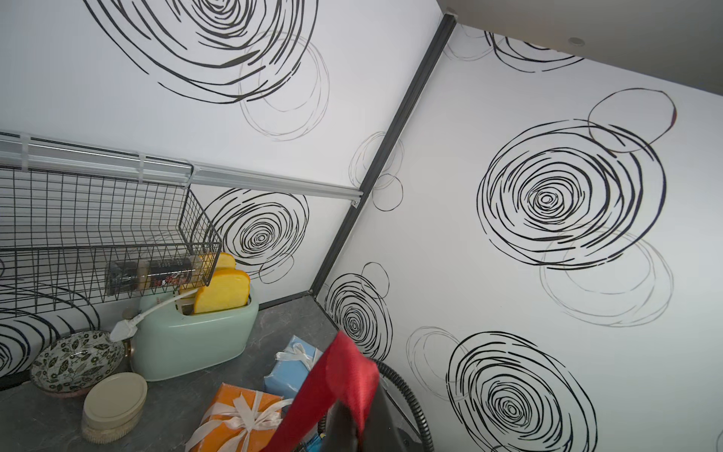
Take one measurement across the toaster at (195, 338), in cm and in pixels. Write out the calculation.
Physical size ≈ 15.2 cm
Edges: (185, 304), (204, 368)
Apparent size = √((204 - 185)² + (368 - 304)²) = 67 px
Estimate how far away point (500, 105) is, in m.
0.632
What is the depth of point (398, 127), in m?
0.790
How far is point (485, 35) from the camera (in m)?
0.652
